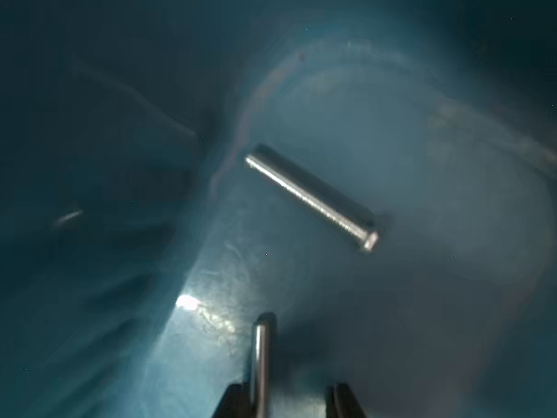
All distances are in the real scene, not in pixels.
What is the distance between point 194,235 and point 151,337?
0.035 meters

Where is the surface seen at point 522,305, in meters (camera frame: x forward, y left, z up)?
(0.085, -0.072, -0.026)

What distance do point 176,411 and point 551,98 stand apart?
0.141 metres

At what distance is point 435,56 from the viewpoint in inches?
3.16

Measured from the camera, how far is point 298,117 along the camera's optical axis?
88mm

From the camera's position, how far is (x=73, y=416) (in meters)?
0.091

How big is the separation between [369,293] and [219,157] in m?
0.058

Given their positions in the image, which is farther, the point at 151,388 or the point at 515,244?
the point at 151,388

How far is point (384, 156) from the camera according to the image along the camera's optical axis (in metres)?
0.086

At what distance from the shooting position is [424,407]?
9.3 cm

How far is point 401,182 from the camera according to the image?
0.284 ft

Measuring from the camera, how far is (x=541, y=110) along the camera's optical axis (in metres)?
0.077

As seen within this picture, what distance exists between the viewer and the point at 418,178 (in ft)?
0.282

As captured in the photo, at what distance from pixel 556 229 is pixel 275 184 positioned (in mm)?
80

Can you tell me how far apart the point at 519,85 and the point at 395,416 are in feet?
0.316

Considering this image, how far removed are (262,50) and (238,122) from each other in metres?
0.018

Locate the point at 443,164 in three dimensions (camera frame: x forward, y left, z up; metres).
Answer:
(0.084, -0.046, 0.012)

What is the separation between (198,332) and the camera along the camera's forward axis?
0.101 m

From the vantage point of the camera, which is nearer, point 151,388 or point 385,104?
point 385,104

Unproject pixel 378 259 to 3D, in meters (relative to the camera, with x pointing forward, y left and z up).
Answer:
(0.090, -0.030, -0.014)
